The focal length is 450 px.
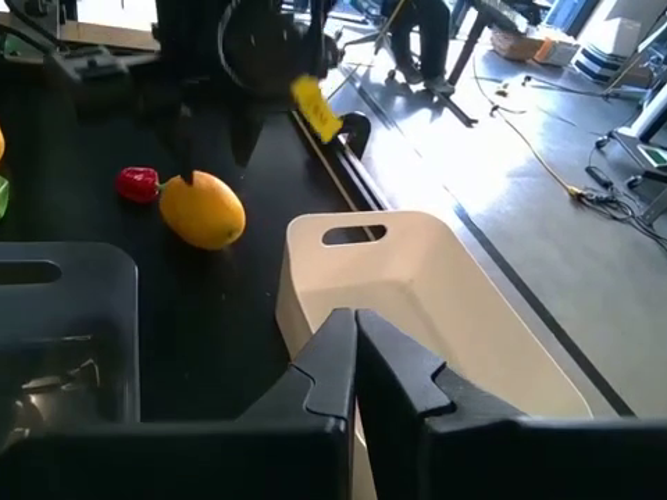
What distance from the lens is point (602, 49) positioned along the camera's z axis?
13.951ft

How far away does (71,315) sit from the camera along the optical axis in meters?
0.281

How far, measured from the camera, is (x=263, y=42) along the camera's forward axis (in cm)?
24.3

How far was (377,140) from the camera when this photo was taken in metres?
2.494

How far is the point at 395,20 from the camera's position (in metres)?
2.974

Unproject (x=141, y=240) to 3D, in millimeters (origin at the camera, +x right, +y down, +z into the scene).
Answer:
(-159, -7, 366)

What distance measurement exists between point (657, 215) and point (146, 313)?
310.0 cm

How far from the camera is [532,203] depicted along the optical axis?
245.0cm

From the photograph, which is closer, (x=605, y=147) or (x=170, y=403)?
(x=170, y=403)

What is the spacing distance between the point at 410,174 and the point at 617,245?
1130mm

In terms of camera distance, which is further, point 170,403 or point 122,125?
point 122,125

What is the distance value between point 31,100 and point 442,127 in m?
2.675

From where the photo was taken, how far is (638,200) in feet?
9.145

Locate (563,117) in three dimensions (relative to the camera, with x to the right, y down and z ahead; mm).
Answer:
(1791, -1036, 3576)

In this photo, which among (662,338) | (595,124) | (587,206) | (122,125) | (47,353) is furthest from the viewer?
(595,124)

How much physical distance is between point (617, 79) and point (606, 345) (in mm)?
3529

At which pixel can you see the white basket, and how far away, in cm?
(449,300), 36.4 cm

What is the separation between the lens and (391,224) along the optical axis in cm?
36.3
